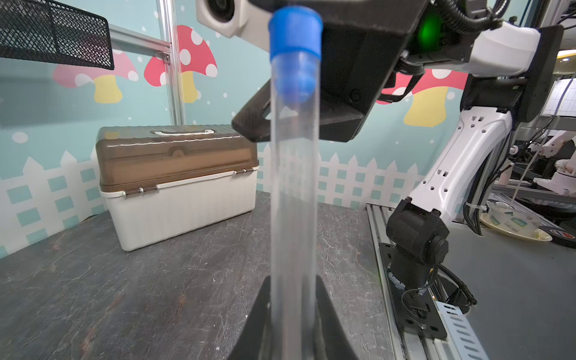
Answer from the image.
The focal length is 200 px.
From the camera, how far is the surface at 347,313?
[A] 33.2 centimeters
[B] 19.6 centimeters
[A] 33.2 centimeters
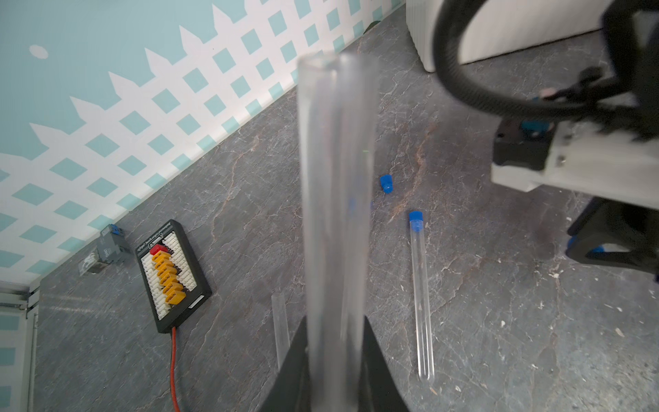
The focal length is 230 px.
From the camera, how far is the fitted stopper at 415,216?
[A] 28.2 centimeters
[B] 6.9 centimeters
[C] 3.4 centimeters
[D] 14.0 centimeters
[A] 28.2 centimeters
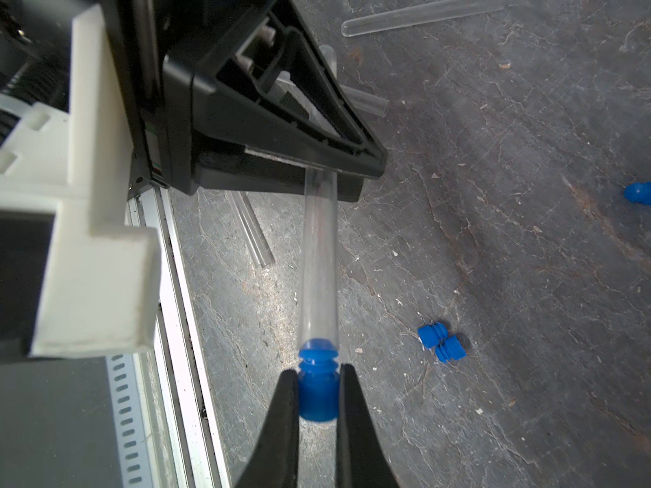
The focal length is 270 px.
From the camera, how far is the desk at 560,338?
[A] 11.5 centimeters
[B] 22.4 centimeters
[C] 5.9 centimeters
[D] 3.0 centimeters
[B] 22.4 centimeters
